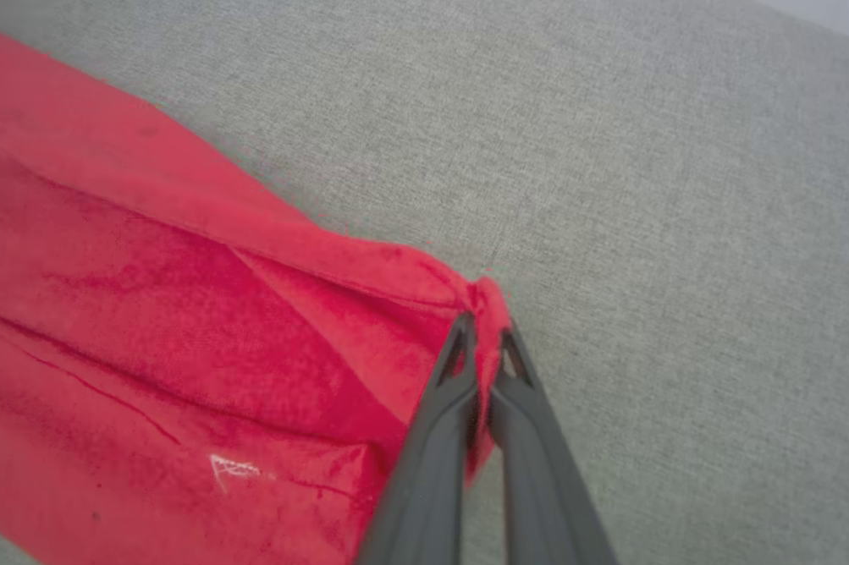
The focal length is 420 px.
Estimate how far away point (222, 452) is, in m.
0.146
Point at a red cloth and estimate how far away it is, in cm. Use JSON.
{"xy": [193, 341], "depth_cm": 16.1}
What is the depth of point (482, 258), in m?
0.177
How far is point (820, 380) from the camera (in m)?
0.171
